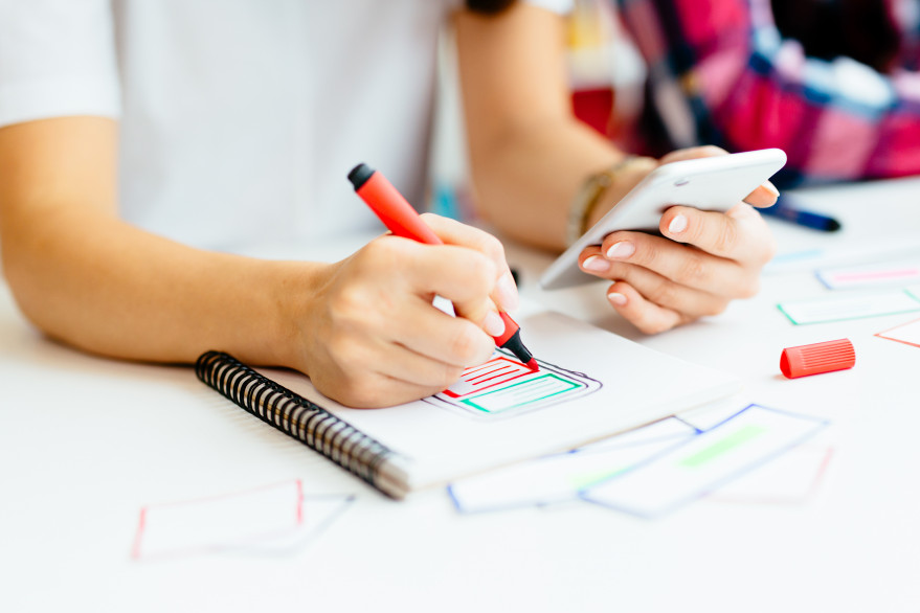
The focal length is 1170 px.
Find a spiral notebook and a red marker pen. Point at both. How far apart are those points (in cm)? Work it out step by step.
Spiral notebook: at (479, 406), depth ≈ 49.1 cm
Red marker pen: at (420, 232), depth ≈ 48.7 cm
Gap in the image plane ≈ 7.7 cm
Depth gap = 49.1 - 48.7 = 0.4 cm
Distance = √(gap in the image plane² + depth gap²) = √(7.7² + 0.4²) = 7.7 cm
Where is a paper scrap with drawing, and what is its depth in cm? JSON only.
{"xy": [565, 470], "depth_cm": 44.9}
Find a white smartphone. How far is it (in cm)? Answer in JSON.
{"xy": [666, 194], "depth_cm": 51.7}
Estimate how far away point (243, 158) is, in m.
0.83
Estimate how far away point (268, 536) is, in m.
0.42
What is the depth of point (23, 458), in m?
0.49
